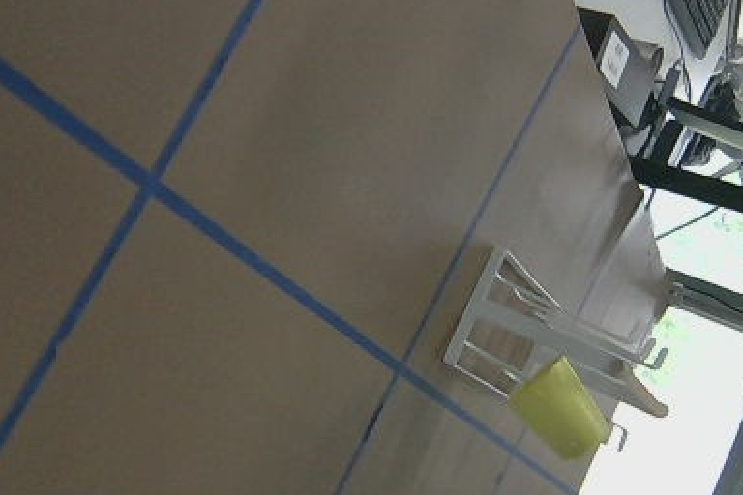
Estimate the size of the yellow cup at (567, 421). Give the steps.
Real size ≈ 8.6 cm
Opposite edges: (534, 377), (589, 450)
Size in the image = √((589 − 534)² + (450 − 377)²) = 91 px
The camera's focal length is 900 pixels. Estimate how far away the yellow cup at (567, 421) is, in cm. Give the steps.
Depth = focal length × real size ÷ size in the image = 900 × 8.6 ÷ 91 = 85.1 cm
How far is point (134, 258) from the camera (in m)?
0.534
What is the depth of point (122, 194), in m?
0.511
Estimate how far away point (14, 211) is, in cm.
45.7
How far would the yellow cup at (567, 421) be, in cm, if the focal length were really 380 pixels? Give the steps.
Depth = focal length × real size ÷ size in the image = 380 × 8.6 ÷ 91 = 35.9 cm
